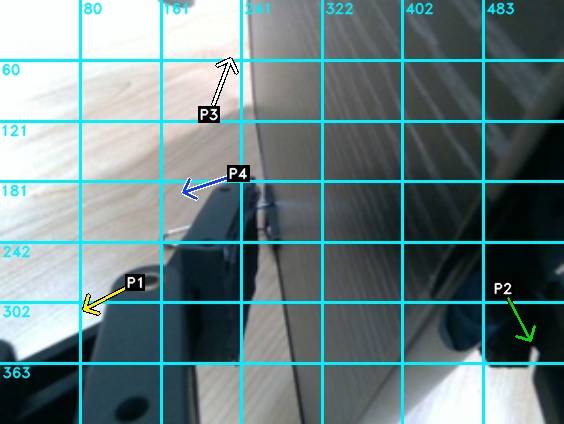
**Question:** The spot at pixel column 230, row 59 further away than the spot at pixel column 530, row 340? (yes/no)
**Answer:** yes

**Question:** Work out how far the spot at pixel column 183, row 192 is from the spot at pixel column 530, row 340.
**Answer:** 24.5cm

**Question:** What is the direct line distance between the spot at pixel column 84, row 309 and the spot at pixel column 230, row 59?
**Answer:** 28.6cm

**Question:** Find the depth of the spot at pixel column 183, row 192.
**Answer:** 29.0cm

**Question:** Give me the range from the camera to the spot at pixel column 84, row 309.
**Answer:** 22.1cm

